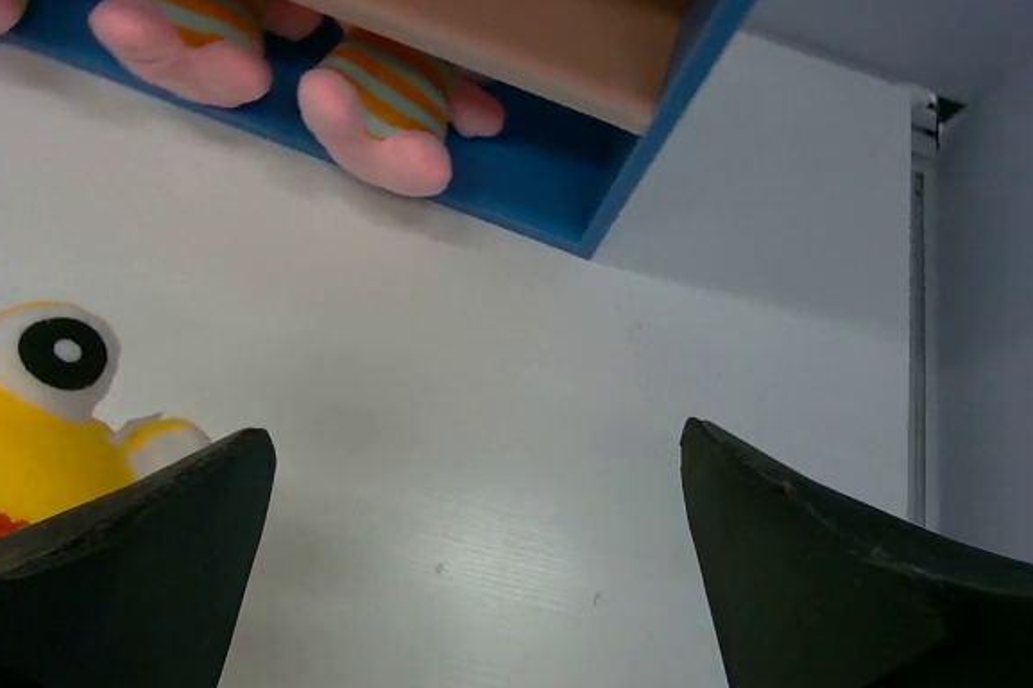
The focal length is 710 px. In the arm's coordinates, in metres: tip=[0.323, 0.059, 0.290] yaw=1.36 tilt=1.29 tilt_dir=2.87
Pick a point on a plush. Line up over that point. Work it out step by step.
Plush: at (17, 447)
Where the gripper would land: (405, 574)
Offset right in the image ≈ -0.118 m
Offset up in the image ≈ 0.012 m
Image right, in the arm's axes = (cos(yaw), sin(yaw)) = (cos(1.36), sin(1.36)) = (0.209, 0.978)
Image up, in the arm's axes = (-sin(yaw), cos(yaw)) = (-0.978, 0.209)
Move = offset right × image right + offset up × image up = -0.118 × (0.209, 0.978) + 0.012 × (-0.978, 0.209) = (-0.036, -0.113) m
New position = tip + move = (0.323, 0.059) + (-0.036, -0.113) = (0.287, -0.054) m
Length of the move = √((-0.036)² + (-0.113)²) = 0.119 m
Lined up before the move (within 0.02 m)? 0.119 ≥ 0.02, so no
